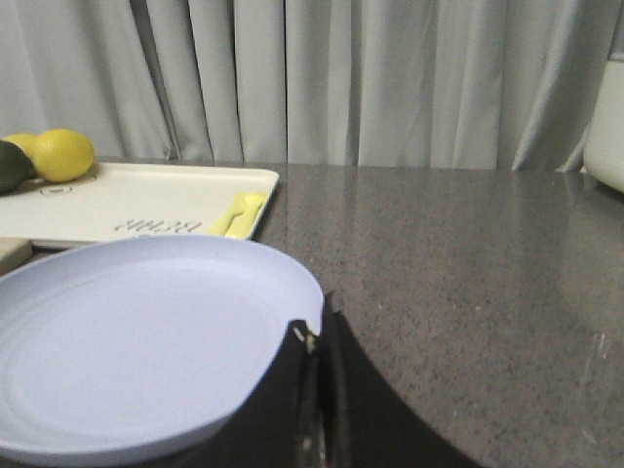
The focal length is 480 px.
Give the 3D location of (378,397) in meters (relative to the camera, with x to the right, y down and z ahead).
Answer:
(0.011, 0.028, 0.078)

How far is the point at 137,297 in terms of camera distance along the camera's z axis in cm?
36.2

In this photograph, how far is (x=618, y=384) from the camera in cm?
28.4

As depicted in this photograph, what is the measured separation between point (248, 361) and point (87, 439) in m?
0.092

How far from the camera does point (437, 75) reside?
0.710 metres

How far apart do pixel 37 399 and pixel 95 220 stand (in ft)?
0.925

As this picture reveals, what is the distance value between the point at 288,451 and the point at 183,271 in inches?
13.45

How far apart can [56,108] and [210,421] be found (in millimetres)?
714

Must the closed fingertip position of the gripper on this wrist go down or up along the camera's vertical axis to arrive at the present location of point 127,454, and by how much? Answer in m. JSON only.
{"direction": "down", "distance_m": 0.066}

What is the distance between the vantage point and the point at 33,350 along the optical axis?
0.308 m

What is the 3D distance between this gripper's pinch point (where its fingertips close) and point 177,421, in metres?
0.165

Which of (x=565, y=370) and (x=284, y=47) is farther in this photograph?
(x=284, y=47)

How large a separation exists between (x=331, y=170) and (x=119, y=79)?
0.356m

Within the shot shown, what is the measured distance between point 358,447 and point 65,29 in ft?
2.655

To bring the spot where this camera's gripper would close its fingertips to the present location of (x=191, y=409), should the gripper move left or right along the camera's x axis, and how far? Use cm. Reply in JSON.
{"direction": "left", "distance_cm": 6.5}

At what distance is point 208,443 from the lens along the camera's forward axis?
0.067 meters

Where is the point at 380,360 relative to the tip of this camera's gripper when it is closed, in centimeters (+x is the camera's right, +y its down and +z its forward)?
(4.2, 5.4, 18.6)

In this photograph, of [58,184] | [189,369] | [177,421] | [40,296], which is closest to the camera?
[177,421]

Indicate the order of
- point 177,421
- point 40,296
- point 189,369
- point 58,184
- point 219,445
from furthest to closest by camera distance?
point 58,184, point 40,296, point 189,369, point 177,421, point 219,445

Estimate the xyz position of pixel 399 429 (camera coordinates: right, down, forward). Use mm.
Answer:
(13, 29, 69)

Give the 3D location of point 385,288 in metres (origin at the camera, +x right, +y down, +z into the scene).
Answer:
(0.062, 0.053, 0.391)

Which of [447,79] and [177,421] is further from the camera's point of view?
[447,79]

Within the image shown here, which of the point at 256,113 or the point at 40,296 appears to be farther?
the point at 256,113

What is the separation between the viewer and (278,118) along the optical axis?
75.1 centimetres

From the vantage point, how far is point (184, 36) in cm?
71.3

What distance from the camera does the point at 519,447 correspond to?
0.789ft

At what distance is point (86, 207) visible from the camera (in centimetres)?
55.6
